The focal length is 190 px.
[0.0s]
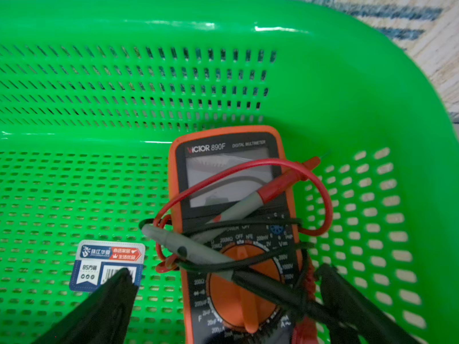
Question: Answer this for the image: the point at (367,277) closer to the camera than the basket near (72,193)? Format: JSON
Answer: {"answer": true}

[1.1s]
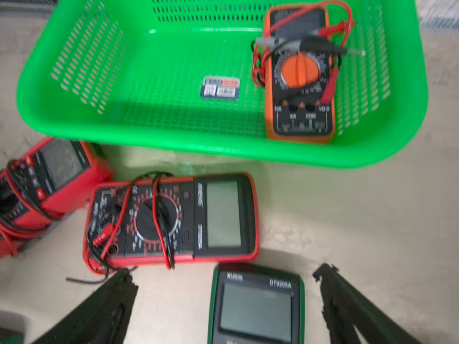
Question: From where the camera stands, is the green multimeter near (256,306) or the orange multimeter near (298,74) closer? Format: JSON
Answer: {"answer": "green multimeter"}

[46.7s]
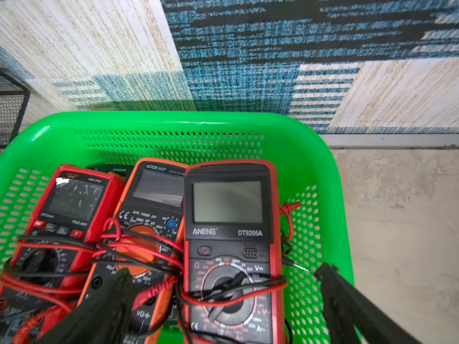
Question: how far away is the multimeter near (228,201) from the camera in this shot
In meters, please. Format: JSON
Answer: {"answer_m": 0.173}

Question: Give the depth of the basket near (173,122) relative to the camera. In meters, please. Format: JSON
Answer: {"answer_m": 0.222}

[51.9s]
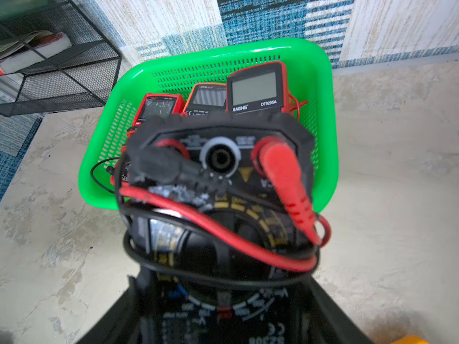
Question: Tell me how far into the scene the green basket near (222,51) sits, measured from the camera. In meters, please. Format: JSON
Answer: {"answer_m": 0.328}

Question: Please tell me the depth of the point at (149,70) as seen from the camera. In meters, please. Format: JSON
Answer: {"answer_m": 0.374}

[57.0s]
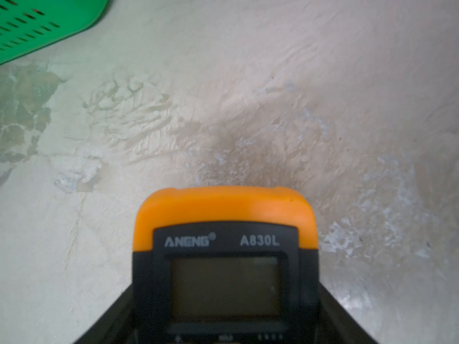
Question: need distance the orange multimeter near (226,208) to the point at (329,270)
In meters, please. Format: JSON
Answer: {"answer_m": 0.086}

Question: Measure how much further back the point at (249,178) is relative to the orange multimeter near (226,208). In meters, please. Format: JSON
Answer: {"answer_m": 0.058}

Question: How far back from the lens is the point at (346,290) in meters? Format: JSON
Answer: {"answer_m": 0.111}

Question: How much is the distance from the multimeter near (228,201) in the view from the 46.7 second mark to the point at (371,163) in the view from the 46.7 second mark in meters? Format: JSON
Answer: {"answer_m": 0.236}

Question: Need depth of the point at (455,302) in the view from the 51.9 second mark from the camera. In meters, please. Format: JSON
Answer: {"answer_m": 0.225}

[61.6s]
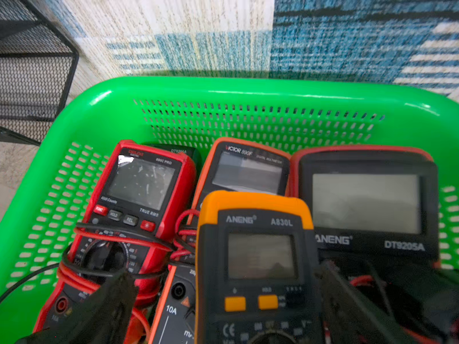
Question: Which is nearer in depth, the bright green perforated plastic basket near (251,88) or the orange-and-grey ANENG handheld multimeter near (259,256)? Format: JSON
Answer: {"answer": "orange-and-grey ANENG handheld multimeter"}

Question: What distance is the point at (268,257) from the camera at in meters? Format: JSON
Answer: {"answer_m": 0.107}

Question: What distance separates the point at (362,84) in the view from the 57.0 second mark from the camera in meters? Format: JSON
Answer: {"answer_m": 0.113}

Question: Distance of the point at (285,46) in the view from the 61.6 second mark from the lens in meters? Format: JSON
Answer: {"answer_m": 0.207}

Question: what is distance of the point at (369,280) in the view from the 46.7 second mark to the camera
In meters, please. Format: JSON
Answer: {"answer_m": 0.233}

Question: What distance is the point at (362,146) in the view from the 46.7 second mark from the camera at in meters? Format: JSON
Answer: {"answer_m": 0.313}

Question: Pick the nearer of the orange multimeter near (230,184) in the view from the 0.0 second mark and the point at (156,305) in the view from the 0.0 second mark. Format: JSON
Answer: {"answer": "orange multimeter near (230,184) in the view from the 0.0 second mark"}

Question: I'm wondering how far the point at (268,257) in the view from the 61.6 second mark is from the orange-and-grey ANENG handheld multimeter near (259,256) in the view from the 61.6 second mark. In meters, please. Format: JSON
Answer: {"answer_m": 0.005}

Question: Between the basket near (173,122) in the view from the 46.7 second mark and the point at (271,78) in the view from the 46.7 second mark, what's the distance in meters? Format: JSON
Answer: {"answer_m": 0.133}

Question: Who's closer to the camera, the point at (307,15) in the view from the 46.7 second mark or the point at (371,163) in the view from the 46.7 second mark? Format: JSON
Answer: {"answer": "point at (307,15) in the view from the 46.7 second mark"}

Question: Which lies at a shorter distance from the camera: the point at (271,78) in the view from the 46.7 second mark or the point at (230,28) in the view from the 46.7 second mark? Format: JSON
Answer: {"answer": "point at (230,28) in the view from the 46.7 second mark"}

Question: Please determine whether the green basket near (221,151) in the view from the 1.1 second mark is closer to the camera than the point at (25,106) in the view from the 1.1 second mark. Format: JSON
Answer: {"answer": true}

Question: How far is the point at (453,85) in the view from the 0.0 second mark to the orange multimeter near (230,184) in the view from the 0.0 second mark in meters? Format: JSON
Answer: {"answer_m": 0.222}

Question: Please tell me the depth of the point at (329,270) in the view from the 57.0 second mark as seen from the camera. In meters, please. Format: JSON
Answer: {"answer_m": 0.113}

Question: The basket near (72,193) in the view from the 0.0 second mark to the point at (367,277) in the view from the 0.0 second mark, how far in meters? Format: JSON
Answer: {"answer_m": 0.228}

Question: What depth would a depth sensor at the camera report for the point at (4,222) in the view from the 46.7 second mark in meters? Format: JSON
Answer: {"answer_m": 0.218}

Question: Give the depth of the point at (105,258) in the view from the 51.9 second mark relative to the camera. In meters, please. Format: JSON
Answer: {"answer_m": 0.355}

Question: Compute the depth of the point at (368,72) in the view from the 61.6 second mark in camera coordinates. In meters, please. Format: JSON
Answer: {"answer_m": 0.222}

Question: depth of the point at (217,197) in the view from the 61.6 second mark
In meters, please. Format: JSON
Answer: {"answer_m": 0.112}

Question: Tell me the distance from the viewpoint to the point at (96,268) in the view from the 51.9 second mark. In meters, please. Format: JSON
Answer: {"answer_m": 0.351}

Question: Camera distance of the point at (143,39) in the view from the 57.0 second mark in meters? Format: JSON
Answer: {"answer_m": 0.141}

